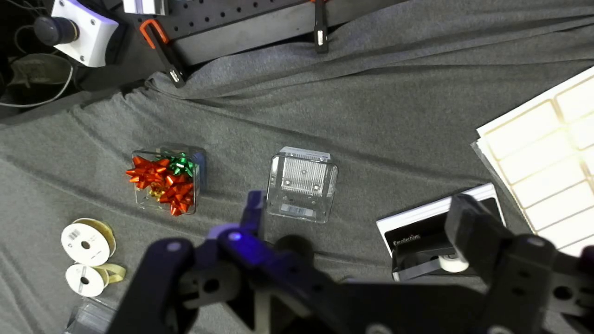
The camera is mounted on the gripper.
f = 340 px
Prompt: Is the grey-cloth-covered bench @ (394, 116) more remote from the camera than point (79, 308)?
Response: no

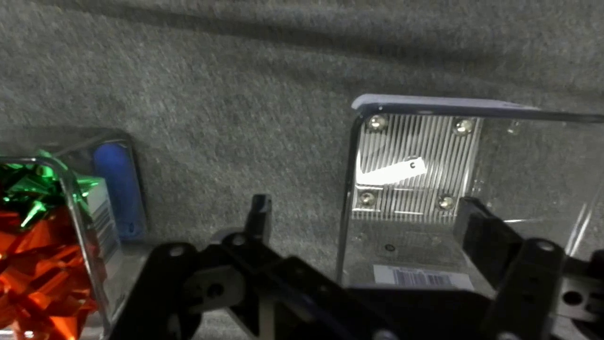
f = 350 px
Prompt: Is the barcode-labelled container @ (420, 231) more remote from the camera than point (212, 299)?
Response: yes

